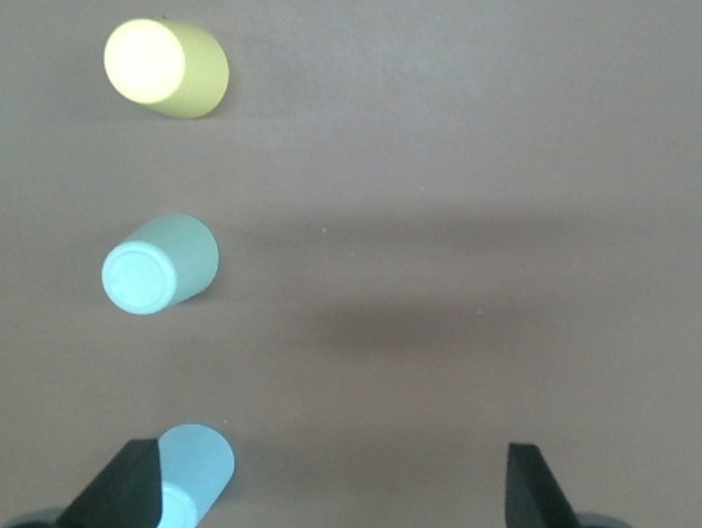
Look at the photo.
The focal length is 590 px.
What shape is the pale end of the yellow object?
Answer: Round, like a circle.
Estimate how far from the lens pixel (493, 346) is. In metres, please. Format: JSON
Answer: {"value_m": 0.52}
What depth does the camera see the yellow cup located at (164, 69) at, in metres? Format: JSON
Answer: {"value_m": 0.41}
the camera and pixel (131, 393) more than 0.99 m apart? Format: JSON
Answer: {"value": false}
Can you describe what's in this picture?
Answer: Three cup-like objects in yellow, blue-green and light blue stand in a column on the left of a plain grey-brown surface, with two dark gripper fingers at the bottom edge.
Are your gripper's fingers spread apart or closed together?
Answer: They are spread apart.
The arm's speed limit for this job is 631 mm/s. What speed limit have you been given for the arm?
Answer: The arm's speed limit is 631 mm/s.
